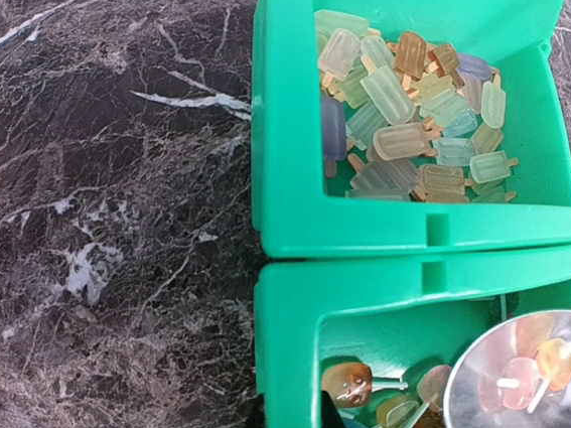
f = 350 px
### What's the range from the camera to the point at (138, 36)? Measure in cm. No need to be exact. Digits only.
17

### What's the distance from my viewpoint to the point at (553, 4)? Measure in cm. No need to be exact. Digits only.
11

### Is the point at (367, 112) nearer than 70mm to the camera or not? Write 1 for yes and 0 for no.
0

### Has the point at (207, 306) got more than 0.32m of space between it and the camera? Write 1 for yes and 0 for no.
0

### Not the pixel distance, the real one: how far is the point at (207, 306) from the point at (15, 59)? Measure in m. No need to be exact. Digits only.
0.18

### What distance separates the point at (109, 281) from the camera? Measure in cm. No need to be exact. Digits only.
15

